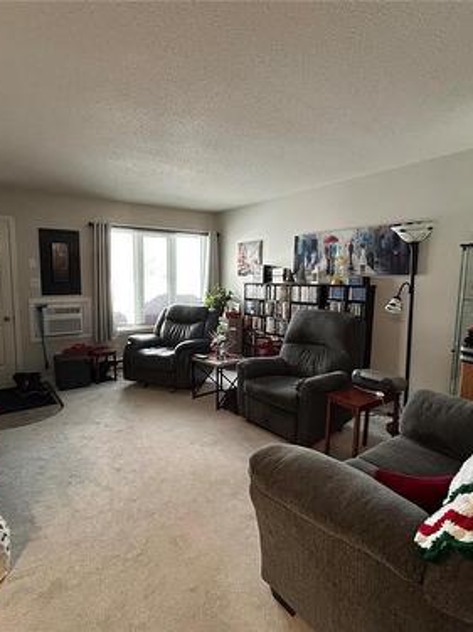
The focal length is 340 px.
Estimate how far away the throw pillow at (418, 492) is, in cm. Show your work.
Edges: (374, 474), (451, 480)
Real size ≈ 25.5 cm
Size in pixels = sqrt((451 - 374)^2 + (480 - 474)^2) = 77 px
Depth = focal length * real size / size in pixels = 340 * 25.5 / 77 = 112.6 cm
